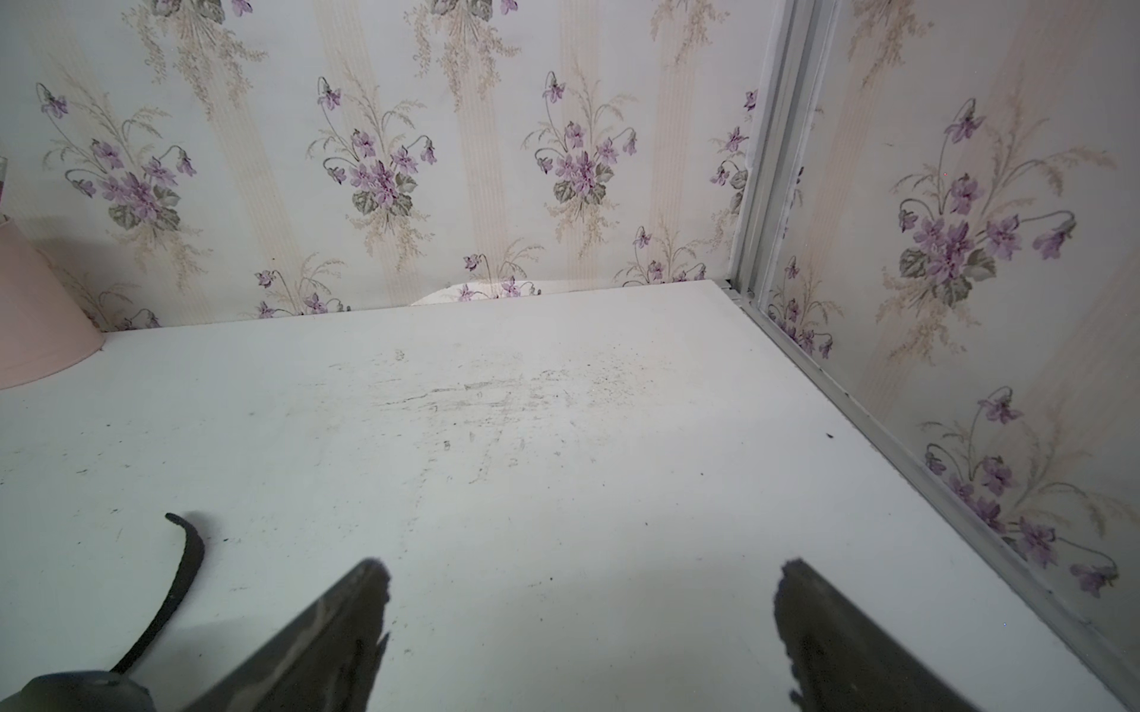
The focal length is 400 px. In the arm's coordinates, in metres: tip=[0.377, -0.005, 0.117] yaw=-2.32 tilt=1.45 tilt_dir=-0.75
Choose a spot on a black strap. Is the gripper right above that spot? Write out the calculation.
Black strap: at (184, 567)
Going straight down, the gripper lands: below the image
Gap right in the image ≈ -0.211 m
Gap up in the image ≈ 0.065 m
Image right, in the arm's axes = (cos(yaw), sin(yaw)) = (cos(-2.32), sin(-2.32)) = (-0.681, -0.732)
Image up, in the arm's axes = (-sin(yaw), cos(yaw)) = (0.732, -0.681)
Move = gap right × image right + gap up × image up = -0.211 × (-0.681, -0.732) + 0.065 × (0.732, -0.681) = (0.191, 0.110) m
Goal = tip + move = (0.377, -0.005) + (0.191, 0.110) = (0.568, 0.105) m
Distance to move = √(0.191² + 0.110²) = 0.220 m
Lined up (within 0.02 m)? 0.220 ≥ 0.02, so no
